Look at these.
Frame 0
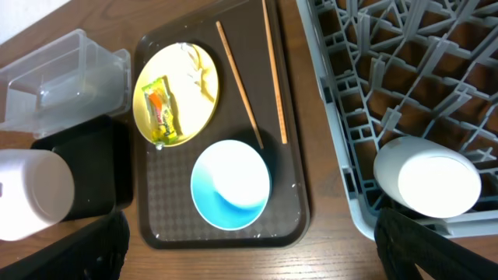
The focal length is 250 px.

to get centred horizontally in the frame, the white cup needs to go left.
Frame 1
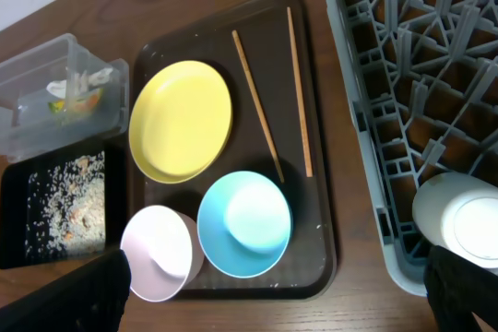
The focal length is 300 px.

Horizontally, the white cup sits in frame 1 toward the left.
